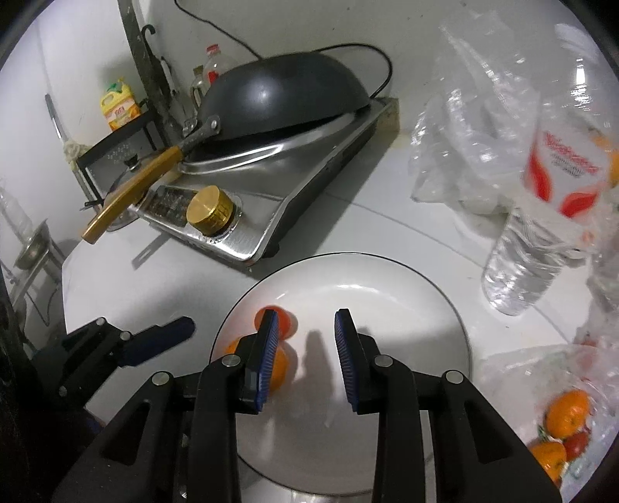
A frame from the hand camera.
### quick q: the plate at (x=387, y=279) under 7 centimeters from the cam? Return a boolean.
False

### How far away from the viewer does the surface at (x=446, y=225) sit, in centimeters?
23.5 centimeters

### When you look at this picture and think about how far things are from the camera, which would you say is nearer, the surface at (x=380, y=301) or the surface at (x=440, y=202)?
The surface at (x=380, y=301)

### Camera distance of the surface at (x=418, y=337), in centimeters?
14.9 centimeters

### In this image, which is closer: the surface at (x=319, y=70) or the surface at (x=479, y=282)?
The surface at (x=479, y=282)

